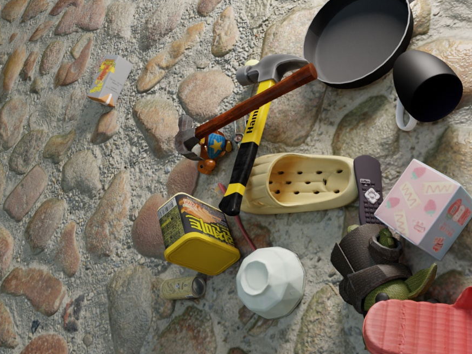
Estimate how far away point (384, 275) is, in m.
0.635
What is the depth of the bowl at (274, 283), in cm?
79.1
